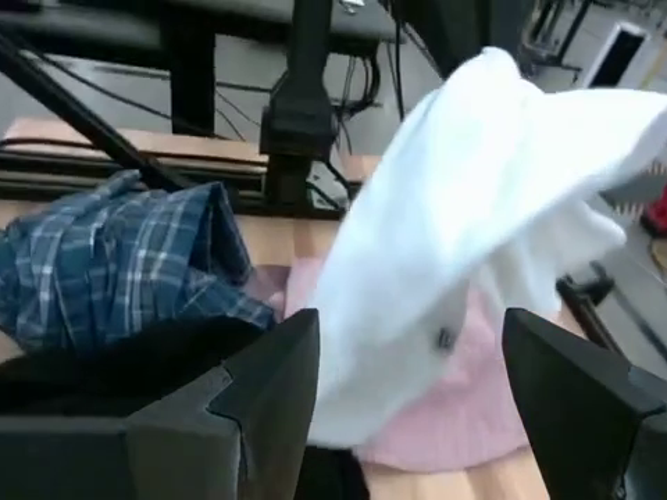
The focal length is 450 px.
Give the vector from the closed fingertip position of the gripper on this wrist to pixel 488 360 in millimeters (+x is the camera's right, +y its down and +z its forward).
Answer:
(135, 90, 327)

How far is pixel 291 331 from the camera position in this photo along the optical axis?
0.088 meters

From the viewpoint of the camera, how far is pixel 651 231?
8.358 feet

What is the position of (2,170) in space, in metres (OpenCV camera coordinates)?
(-0.386, -0.093, 0.553)

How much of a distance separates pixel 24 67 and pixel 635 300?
241.7 centimetres

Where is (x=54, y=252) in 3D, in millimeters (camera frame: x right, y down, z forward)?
(-203, 2, 343)

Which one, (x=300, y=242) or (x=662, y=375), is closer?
(x=300, y=242)

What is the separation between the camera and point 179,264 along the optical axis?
0.364 m

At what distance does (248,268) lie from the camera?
1.584 ft

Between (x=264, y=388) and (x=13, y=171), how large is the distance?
24.47 inches

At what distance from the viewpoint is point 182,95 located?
34.18 inches

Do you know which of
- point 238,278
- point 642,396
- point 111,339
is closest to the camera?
point 642,396

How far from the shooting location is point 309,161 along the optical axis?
0.572 metres

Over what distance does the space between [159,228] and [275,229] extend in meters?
0.225

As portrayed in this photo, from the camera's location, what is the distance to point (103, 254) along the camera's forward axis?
36.2cm

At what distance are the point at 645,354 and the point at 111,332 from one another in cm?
211.5

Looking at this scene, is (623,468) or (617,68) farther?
(617,68)

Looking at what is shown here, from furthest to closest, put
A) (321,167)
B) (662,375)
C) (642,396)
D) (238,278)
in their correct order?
(662,375) → (321,167) → (238,278) → (642,396)

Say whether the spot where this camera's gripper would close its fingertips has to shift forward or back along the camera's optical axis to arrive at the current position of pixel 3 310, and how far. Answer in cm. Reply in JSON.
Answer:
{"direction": "forward", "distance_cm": 23.5}

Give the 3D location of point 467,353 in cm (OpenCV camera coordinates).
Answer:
(13.0, 10.0, 42.7)

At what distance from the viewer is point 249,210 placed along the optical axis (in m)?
0.594

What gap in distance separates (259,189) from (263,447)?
578 mm

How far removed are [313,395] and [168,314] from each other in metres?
0.290

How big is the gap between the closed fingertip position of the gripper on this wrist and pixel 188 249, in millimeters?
296

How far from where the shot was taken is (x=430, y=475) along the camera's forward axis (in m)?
0.385

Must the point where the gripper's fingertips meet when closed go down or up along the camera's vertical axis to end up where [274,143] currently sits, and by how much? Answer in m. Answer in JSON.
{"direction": "up", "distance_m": 0.143}

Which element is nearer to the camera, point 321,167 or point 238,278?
point 238,278
